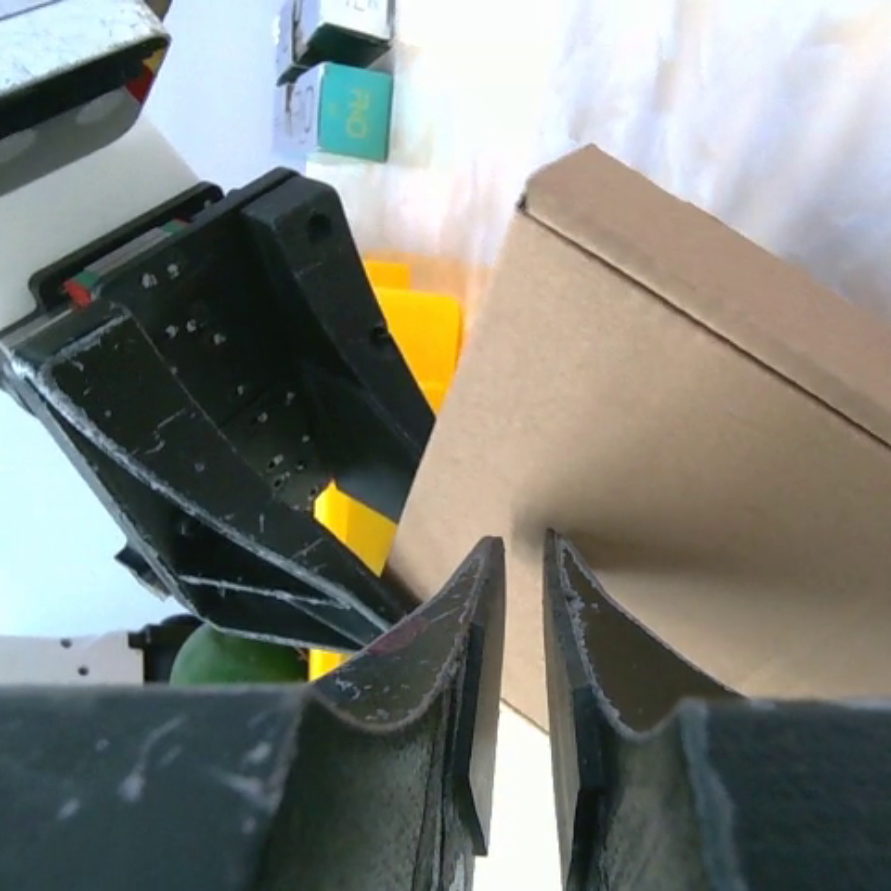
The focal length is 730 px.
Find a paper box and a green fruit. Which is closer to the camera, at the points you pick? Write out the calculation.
Paper box: at (348, 32), depth ≈ 40.1 cm
Green fruit: at (216, 658), depth ≈ 33.7 cm
Comparison: 33.7 < 40.1
Answer: green fruit
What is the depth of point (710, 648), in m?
0.139
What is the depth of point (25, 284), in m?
0.149
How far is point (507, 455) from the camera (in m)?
0.136
